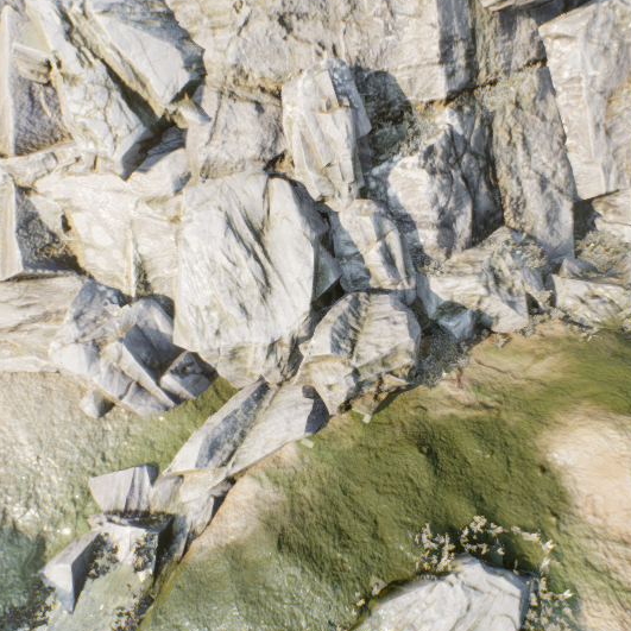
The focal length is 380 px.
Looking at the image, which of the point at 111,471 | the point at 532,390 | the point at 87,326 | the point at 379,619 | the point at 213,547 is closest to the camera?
the point at 379,619

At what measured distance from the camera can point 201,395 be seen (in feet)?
43.6

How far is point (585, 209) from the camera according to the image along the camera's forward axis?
14.9 m

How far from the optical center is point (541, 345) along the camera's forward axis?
11924mm

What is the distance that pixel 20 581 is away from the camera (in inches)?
421

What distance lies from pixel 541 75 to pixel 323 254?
1016cm

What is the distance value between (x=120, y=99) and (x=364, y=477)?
44.4 feet

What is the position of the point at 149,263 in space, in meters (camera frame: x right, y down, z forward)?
(-5.76, -1.84, 13.26)

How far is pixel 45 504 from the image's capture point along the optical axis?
11.7 m

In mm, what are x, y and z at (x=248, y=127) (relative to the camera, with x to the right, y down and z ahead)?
(-2173, -6199, 12378)

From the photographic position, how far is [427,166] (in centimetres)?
1234

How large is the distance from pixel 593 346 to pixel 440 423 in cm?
523

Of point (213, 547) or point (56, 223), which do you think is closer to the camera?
point (213, 547)

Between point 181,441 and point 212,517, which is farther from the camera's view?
point 181,441

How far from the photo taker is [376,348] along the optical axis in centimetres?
1078

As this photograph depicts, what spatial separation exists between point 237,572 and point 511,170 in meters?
15.3

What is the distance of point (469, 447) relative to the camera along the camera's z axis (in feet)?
33.9

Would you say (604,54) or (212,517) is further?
(604,54)

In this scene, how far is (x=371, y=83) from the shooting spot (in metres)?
12.4

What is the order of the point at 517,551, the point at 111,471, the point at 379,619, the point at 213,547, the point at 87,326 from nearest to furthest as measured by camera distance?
the point at 379,619 → the point at 517,551 → the point at 213,547 → the point at 111,471 → the point at 87,326

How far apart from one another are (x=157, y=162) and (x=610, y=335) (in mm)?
15538

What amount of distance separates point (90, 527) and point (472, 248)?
14751 mm

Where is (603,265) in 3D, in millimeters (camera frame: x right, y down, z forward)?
(10912, -1916, 14158)
